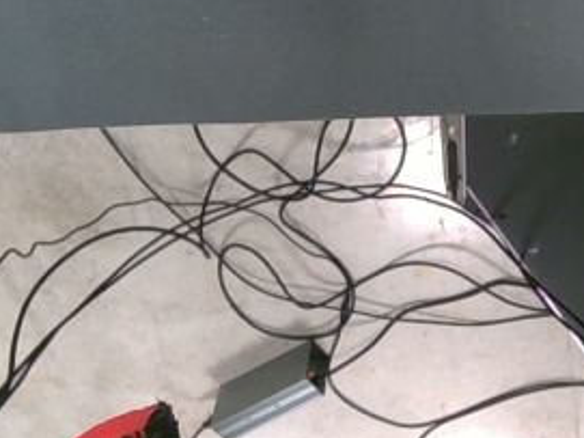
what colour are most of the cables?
Black
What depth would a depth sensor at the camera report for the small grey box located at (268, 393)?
Approximately 140cm
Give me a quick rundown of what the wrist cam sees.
Several dark cables are tangled across a pale, scuffed floor, with a grey box-shaped unit lying among them near the bottom. A wide dark grey surface crosses the top and a dark panel stands on the right. Something red and black pokes in at the bottom left.
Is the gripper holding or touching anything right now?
Nothing that can be seen
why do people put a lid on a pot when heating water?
It traps heat and steam, so the water boils faster and uses less energy.
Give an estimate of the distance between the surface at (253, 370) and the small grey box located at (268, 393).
Approximately 7cm
